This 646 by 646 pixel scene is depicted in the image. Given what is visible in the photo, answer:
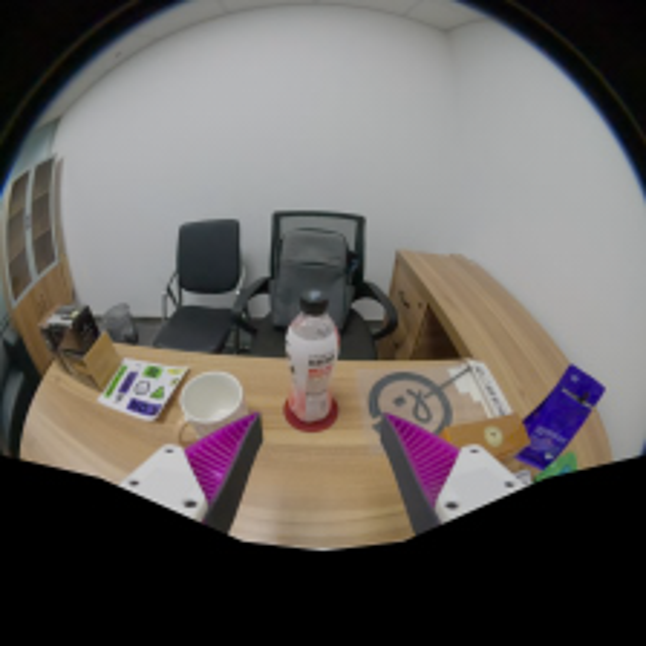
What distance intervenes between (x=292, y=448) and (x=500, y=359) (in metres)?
0.53

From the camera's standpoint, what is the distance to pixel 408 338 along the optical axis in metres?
1.01

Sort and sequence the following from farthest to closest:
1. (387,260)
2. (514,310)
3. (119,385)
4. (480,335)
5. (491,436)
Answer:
(387,260) > (514,310) > (480,335) > (119,385) > (491,436)

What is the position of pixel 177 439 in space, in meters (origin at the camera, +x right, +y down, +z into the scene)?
(-0.195, 0.157, 0.267)

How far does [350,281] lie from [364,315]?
781 millimetres

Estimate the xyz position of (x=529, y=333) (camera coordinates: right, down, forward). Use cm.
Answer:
(68.0, 3.6, 62.1)

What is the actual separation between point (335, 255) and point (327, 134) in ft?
2.54

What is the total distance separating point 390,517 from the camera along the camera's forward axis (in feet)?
0.81

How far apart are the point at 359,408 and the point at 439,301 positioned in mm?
503

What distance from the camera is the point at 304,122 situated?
1048 millimetres

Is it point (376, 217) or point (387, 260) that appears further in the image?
point (387, 260)

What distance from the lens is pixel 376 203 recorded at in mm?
1328

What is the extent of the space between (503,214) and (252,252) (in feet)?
4.64

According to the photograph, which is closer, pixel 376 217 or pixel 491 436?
pixel 491 436

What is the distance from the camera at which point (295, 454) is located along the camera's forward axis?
1.088 feet

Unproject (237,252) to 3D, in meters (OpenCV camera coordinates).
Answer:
(-0.432, -0.353, 1.193)

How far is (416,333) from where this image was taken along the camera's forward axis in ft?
2.99

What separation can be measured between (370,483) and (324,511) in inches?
3.06

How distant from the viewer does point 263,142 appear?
3.618ft

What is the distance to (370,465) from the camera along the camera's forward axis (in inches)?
12.54

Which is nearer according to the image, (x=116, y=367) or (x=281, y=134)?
(x=116, y=367)

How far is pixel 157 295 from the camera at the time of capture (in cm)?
158.1

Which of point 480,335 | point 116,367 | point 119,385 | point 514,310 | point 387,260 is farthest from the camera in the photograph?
point 387,260
